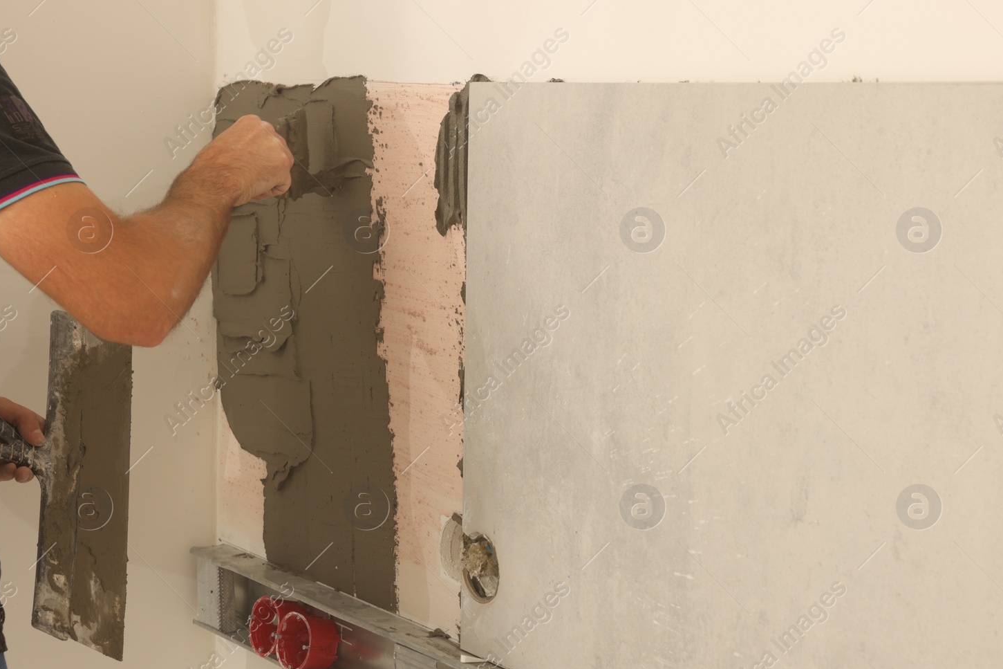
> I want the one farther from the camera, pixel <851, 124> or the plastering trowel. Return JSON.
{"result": "plastering trowel"}
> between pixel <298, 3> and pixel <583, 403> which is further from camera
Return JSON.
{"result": "pixel <298, 3>"}
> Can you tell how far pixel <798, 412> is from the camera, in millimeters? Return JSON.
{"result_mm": 658}
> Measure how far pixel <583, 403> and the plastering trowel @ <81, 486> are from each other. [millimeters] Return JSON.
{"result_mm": 447}
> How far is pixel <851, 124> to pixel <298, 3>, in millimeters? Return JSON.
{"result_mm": 535}
